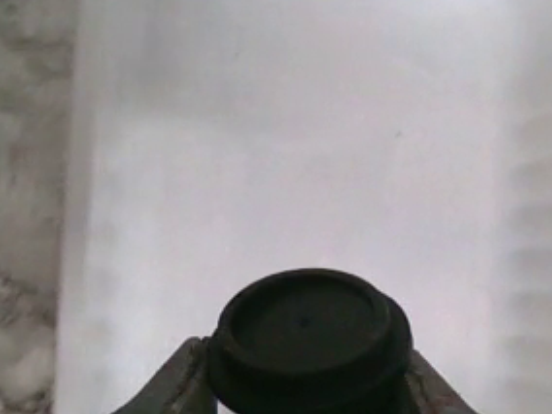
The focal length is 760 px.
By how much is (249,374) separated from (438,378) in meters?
0.03

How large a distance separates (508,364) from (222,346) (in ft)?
0.53

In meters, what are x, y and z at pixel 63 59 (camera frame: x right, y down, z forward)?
(-0.067, -0.047, 0.250)

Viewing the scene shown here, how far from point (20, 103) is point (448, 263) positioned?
0.498 ft

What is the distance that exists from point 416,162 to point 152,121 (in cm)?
9.1

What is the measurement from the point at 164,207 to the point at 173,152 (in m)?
0.02

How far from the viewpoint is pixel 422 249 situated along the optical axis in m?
0.27

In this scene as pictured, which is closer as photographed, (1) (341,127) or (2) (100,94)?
(2) (100,94)

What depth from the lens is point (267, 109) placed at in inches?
10.18

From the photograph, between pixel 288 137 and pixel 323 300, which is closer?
pixel 323 300

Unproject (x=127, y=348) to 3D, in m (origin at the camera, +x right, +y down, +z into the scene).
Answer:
(-0.047, 0.045, 0.243)

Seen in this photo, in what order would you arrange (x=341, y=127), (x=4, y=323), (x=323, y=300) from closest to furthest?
(x=323, y=300) < (x=4, y=323) < (x=341, y=127)

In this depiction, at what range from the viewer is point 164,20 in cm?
25.3

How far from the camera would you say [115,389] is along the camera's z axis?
0.24 m

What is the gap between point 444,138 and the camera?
0.27 metres

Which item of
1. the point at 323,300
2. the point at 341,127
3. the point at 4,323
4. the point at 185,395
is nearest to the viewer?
the point at 185,395

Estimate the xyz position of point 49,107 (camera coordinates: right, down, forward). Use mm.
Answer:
(-71, -31, 248)

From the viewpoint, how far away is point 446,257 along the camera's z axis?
0.877 feet

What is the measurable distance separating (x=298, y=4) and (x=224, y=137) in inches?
2.03

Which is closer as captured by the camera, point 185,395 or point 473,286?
point 185,395

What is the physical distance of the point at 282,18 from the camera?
0.856 ft

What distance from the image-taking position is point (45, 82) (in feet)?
0.82

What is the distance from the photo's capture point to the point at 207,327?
249mm
